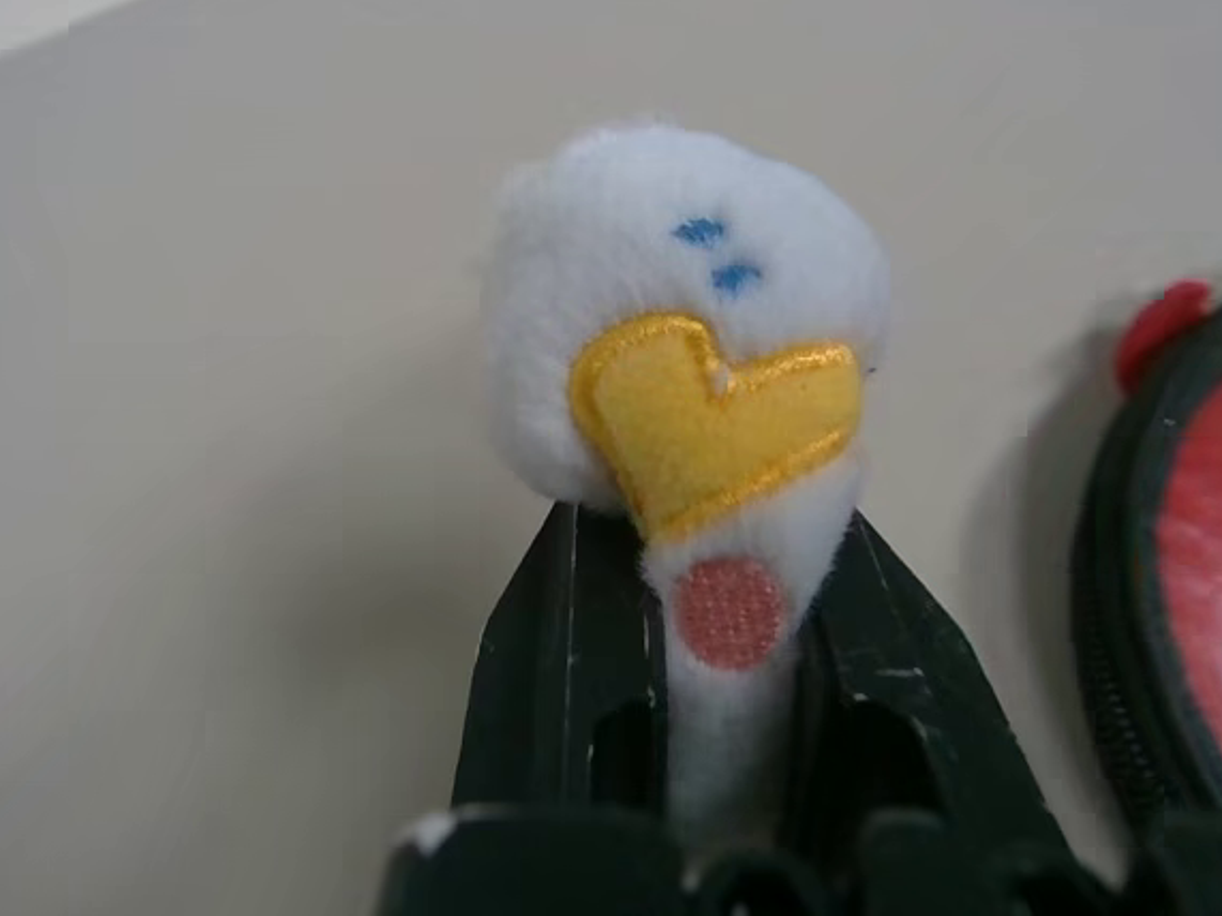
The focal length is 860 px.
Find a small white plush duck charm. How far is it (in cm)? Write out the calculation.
Pixel: (670, 317)
Endpoints: (505, 456), (852, 513)
Size in the image = sqrt((852 - 505)^2 + (513 - 456)^2) = 352 px
True size: about 3.0 cm
Distance from the camera = focal length * true size / size in the image = 860 * 3.0 / 352 = 7.3 cm
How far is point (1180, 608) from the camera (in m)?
0.14
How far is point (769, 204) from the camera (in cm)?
7.5
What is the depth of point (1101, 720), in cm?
13.2
